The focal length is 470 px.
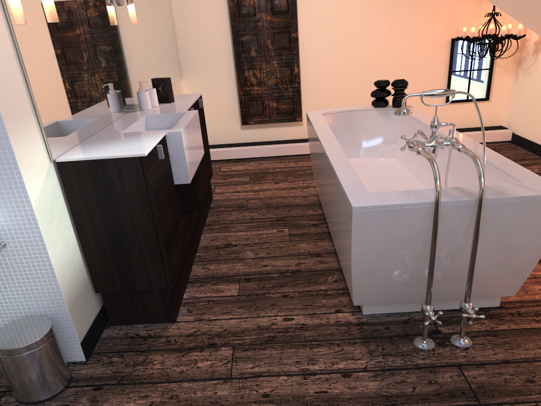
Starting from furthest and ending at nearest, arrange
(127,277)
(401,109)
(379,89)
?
(379,89)
(127,277)
(401,109)

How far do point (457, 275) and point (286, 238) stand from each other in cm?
129

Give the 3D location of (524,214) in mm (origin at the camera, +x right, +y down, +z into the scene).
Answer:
(958, -28, 1767)

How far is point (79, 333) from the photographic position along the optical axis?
2016 millimetres

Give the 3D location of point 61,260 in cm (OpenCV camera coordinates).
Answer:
(-84, 16, 189)

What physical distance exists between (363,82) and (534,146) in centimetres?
176

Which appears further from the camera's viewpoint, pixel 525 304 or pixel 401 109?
pixel 525 304

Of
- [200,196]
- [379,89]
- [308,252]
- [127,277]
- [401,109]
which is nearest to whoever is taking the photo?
[401,109]

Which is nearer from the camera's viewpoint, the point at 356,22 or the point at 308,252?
the point at 308,252

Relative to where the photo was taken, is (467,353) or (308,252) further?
(308,252)

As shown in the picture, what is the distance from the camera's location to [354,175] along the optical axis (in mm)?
2072

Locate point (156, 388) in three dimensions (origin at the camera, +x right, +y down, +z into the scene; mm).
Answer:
(-459, 670, 1879)

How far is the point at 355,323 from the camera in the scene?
2.18m

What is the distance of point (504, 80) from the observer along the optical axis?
4.88m

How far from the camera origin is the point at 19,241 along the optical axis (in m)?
1.77

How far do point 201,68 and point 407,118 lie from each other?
7.81 feet

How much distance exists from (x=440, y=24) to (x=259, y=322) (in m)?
3.86

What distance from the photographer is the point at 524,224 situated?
5.90 ft

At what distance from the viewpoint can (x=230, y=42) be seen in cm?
471

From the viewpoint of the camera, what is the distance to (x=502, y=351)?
1934 millimetres

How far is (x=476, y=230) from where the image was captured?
1.74 meters

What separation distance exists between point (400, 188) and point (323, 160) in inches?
24.7

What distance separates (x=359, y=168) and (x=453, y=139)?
1513 mm
